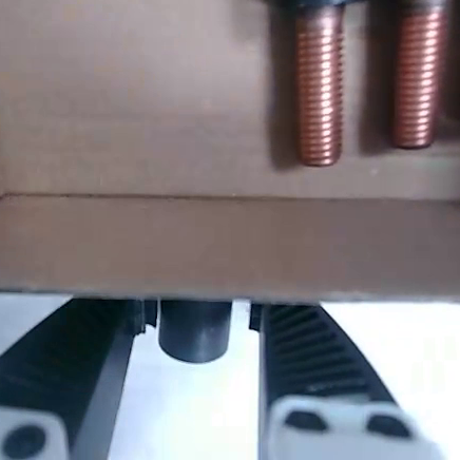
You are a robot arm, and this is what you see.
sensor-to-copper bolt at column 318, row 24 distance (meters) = 0.095
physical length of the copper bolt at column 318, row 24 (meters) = 0.034
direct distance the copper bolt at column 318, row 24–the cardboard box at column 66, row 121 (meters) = 0.060
